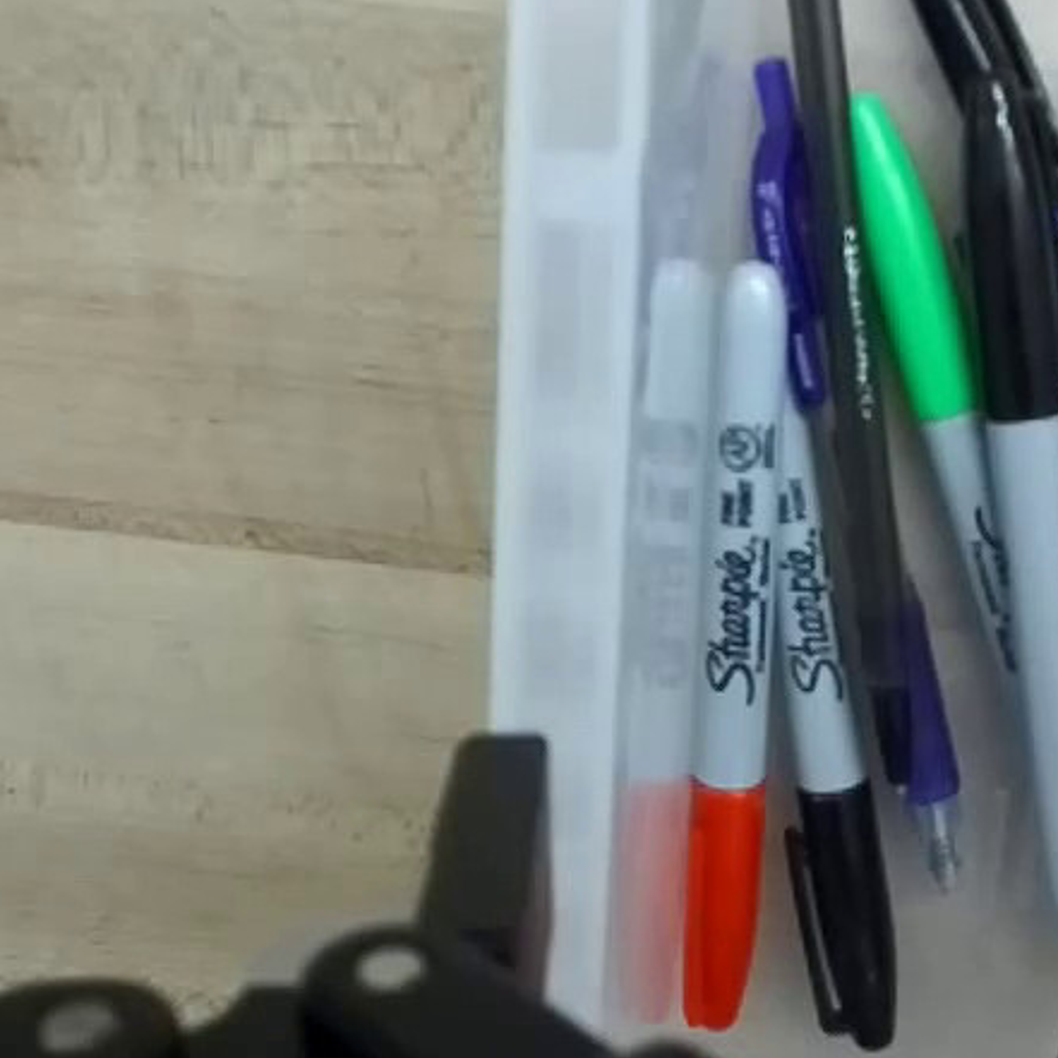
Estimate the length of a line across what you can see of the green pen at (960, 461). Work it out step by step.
Actual size: about 9.3 cm
Edges: (864, 94), (1016, 670)
Size in the image = sqrt((1016 - 864)^2 + (670 - 94)^2) = 596 px
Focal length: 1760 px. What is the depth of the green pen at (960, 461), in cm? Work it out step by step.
Depth = focal length * actual size / size in the image = 1760 * 9.3 / 596 = 27.5 cm
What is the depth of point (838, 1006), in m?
0.308
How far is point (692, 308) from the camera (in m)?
0.250
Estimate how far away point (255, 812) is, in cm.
32.2
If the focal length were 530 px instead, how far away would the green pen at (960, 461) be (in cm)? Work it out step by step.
Depth = focal length * actual size / size in the image = 530 * 9.3 / 596 = 8.3 cm
